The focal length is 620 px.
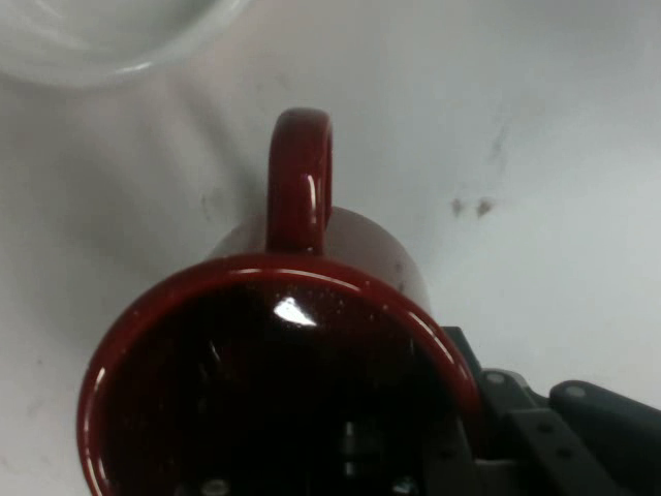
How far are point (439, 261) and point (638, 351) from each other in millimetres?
96

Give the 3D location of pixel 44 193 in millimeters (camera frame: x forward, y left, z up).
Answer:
(275, 125, 23)

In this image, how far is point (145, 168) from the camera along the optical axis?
0.893 feet

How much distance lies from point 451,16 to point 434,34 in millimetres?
10

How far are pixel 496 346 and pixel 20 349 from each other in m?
0.214

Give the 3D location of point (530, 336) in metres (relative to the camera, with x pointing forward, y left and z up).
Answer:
(0.278, -0.088, -0.039)

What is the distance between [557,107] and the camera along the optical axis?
26.4 centimetres

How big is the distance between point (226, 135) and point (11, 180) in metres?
0.096

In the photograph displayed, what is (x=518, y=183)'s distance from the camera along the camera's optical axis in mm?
269

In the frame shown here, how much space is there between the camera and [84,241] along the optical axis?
277mm

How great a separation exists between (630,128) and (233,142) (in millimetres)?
168

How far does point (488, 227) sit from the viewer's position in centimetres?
27.2

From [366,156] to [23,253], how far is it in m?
0.157

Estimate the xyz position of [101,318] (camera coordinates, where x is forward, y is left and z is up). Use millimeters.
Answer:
(282, 103, -32)

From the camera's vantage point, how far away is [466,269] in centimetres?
27.5

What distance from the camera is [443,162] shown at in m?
0.269

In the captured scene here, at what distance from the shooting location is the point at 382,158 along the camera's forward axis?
269 millimetres

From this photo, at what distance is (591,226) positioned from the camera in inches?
10.66
